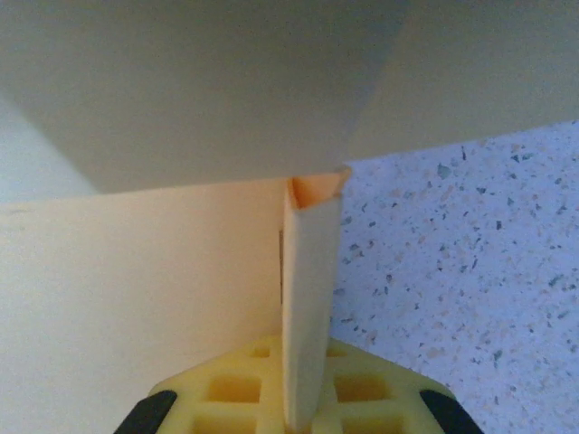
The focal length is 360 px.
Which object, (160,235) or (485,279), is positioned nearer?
(160,235)

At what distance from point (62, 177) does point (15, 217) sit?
15 mm

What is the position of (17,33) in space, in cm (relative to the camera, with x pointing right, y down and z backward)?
(-5.0, -3.4, -6.4)

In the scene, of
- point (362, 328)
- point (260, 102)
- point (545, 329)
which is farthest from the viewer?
point (545, 329)

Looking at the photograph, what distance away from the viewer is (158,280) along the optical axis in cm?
8.7

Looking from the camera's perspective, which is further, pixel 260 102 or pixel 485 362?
pixel 485 362

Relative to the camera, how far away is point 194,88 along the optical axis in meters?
0.074

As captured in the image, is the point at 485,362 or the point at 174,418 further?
the point at 485,362

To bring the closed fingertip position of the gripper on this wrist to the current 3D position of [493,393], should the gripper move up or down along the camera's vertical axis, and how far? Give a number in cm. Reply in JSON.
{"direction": "down", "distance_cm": 2.8}

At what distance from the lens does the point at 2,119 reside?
2.72 inches

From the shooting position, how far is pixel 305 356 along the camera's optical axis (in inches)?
2.37

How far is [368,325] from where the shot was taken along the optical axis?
104mm

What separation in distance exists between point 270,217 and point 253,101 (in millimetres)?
27

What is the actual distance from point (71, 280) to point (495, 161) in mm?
115

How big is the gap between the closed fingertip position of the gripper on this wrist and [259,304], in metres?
0.016

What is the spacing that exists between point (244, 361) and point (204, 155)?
46 mm

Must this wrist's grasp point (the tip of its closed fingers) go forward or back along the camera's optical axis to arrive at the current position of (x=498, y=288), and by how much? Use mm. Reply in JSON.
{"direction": "forward", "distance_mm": 20}

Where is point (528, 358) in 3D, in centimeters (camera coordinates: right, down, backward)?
(8.6, 5.0, -12.6)

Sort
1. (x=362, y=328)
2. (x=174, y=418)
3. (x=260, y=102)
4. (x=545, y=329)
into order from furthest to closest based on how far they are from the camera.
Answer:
(x=545, y=329) → (x=362, y=328) → (x=260, y=102) → (x=174, y=418)

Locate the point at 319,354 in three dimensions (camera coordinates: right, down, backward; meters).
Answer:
(0.005, 0.023, -0.061)

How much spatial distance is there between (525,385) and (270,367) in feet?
0.369

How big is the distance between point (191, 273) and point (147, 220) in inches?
0.65

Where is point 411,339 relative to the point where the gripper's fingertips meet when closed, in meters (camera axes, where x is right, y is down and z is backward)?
(0.036, 0.002, -0.017)

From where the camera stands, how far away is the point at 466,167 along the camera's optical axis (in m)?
0.097

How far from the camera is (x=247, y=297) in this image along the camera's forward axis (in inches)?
3.63

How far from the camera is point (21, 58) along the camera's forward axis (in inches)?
2.58

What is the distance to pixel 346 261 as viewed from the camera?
96mm
